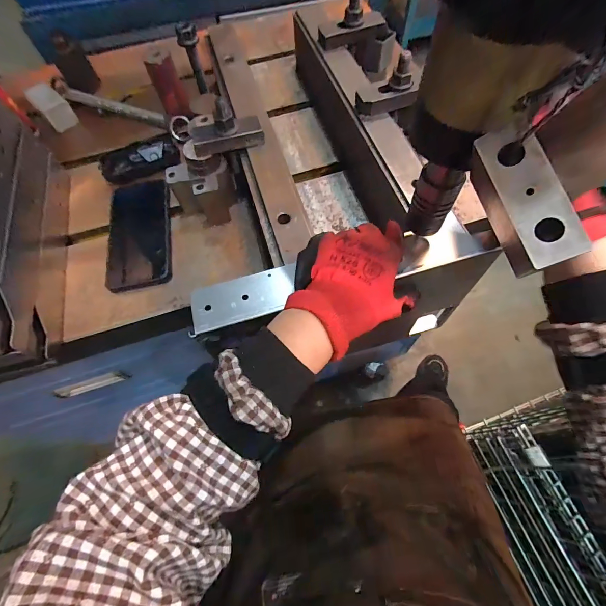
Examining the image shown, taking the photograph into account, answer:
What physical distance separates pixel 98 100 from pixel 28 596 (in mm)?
652

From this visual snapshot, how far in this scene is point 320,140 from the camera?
19.73 inches

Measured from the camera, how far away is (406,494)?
1.420ft

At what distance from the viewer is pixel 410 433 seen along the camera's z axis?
552mm

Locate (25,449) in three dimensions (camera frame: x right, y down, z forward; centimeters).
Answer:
(-103.7, 54.9, 122.4)

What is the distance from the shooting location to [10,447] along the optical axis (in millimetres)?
1183

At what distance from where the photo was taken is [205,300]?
0.306 metres

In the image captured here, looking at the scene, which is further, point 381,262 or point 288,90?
point 288,90

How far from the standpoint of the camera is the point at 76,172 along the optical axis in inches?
19.74

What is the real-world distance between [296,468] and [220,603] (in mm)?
178

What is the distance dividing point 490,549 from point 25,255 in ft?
2.069

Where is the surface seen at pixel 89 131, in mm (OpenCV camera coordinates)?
(-378, -305, 581)

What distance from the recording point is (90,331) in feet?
1.294

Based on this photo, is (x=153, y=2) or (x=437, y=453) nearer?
(x=437, y=453)

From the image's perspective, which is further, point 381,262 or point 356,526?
point 356,526

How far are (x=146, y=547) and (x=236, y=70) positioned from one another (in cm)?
54.4

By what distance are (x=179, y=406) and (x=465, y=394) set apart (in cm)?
111.3

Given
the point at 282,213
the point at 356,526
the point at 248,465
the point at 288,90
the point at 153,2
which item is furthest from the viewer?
the point at 153,2

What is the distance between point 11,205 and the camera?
36.2 centimetres

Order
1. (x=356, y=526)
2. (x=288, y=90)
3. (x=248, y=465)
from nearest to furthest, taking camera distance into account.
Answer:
(x=248, y=465)
(x=356, y=526)
(x=288, y=90)

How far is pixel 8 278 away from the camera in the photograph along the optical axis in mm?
332

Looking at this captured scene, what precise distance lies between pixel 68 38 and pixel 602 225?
0.786m

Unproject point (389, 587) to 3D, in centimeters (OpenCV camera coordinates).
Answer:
(8.0, 26.5, 30.5)
